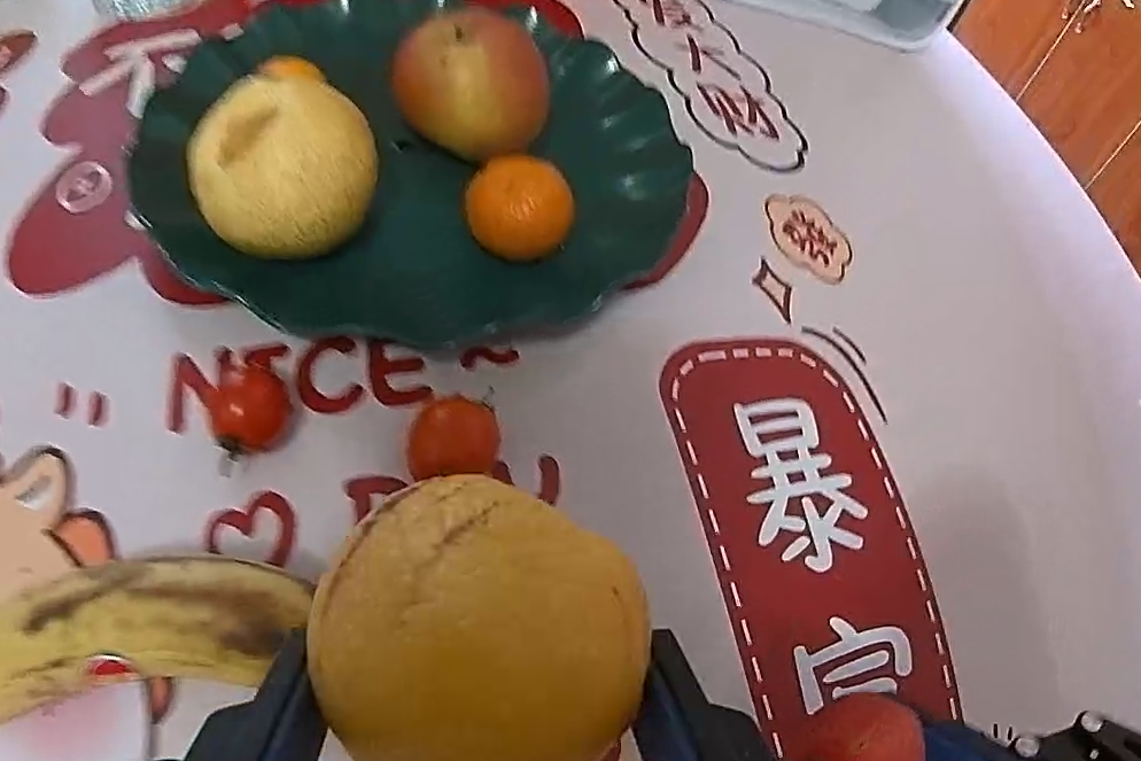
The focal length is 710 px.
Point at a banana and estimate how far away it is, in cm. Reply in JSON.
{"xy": [202, 615], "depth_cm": 16.9}
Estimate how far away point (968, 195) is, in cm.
35.7
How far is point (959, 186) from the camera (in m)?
0.360
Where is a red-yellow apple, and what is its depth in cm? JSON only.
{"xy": [471, 82], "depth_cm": 23.9}
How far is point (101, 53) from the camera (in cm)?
31.5
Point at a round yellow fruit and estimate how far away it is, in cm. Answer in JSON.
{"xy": [476, 631], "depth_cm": 9.2}
